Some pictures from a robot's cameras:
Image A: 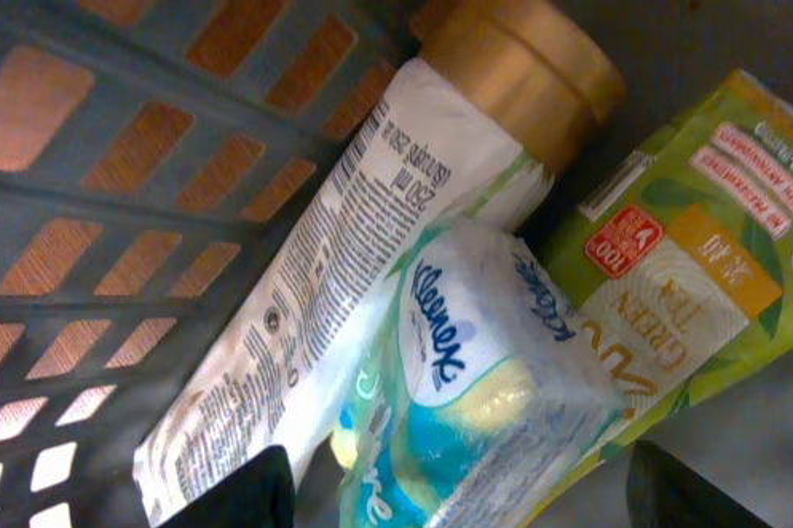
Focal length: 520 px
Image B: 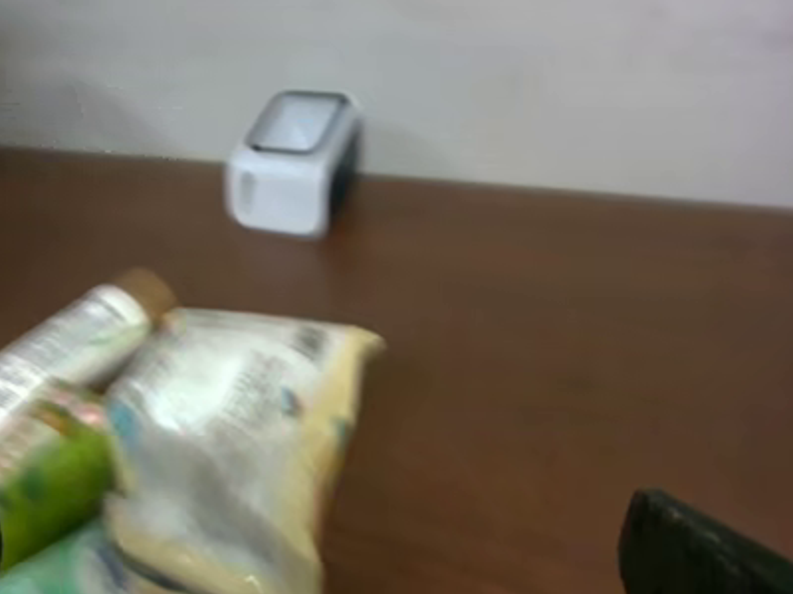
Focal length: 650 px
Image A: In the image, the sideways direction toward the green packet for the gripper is right.
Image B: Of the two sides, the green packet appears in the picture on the left.
